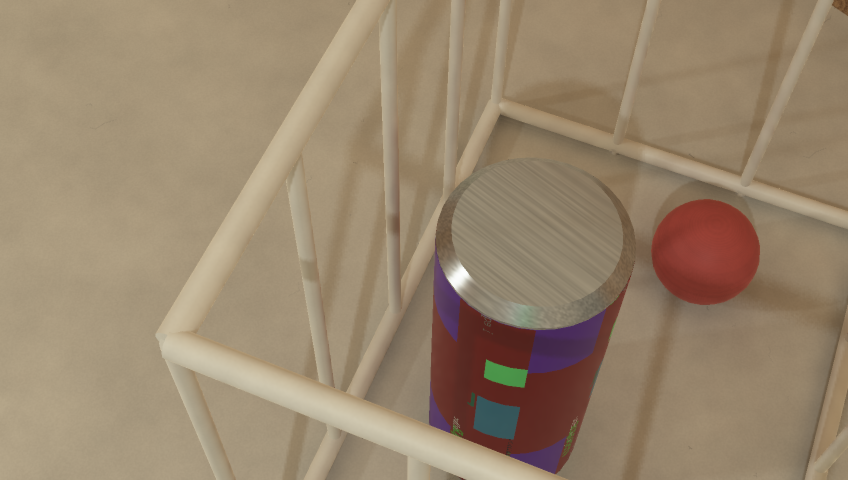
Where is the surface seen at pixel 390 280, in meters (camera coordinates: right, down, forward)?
(-0.012, 0.014, 0.405)

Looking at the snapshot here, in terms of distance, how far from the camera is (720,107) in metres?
0.488

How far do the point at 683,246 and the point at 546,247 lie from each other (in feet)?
0.435

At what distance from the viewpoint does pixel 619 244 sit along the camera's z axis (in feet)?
0.966

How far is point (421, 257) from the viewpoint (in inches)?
17.25

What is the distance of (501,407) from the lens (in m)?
0.331

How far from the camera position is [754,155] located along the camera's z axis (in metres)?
0.441

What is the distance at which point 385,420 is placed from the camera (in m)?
0.215

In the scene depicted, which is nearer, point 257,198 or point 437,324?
point 257,198

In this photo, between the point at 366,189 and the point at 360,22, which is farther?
the point at 366,189

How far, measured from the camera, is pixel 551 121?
0.474 m

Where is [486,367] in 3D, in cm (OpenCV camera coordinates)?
(1.7, 3.5, 31.2)

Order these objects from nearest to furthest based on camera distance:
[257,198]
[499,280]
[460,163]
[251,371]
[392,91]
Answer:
1. [251,371]
2. [257,198]
3. [499,280]
4. [392,91]
5. [460,163]

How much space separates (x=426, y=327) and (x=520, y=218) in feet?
0.462

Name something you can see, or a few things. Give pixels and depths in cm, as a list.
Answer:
- can [525, 305]: 28.5 cm

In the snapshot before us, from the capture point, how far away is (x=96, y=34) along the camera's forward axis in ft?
1.661

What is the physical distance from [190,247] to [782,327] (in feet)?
0.762

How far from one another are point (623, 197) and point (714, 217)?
5.8 centimetres
